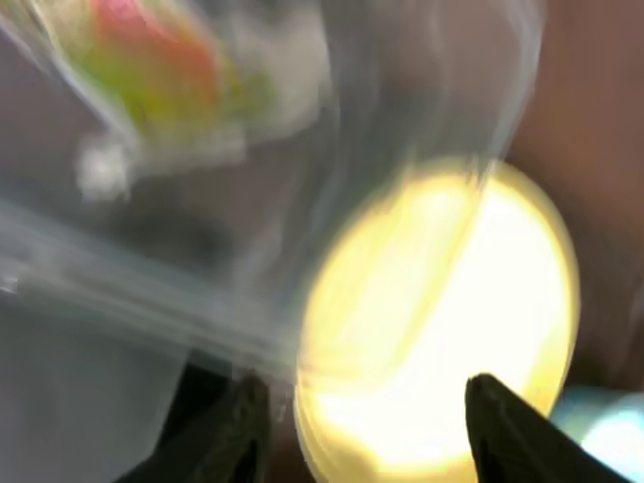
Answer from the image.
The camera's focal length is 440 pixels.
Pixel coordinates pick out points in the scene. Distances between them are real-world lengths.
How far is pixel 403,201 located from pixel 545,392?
About 15.3 cm.
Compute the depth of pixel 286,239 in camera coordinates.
About 20.3 cm.
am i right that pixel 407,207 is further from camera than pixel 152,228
Yep.
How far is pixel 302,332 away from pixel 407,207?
About 8.3 cm.
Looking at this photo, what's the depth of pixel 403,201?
About 22.5 cm.
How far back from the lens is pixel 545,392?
About 25.7 cm.
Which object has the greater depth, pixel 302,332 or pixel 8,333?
Pixel 302,332.
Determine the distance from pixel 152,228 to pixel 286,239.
About 5.6 cm.
